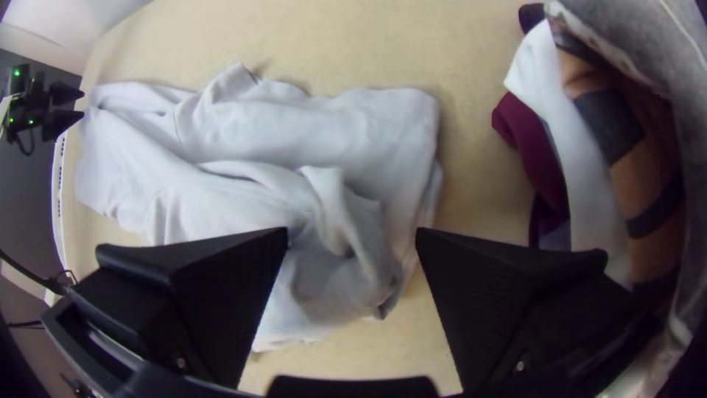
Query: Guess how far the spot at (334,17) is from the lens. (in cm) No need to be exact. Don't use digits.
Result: Seventeen centimetres.
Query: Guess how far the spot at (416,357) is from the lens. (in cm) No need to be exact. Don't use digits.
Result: Fourteen centimetres.
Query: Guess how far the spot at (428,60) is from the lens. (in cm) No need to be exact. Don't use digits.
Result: Fifteen centimetres.
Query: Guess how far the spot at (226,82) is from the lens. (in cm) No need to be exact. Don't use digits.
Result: Sixteen centimetres.
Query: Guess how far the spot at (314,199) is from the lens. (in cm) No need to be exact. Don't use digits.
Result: Eleven centimetres.
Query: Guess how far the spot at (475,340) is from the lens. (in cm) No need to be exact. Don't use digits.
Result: Six centimetres.
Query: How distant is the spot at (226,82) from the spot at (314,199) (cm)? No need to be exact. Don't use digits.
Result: Twelve centimetres.
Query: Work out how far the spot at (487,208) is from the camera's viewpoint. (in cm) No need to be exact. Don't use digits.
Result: Fourteen centimetres.
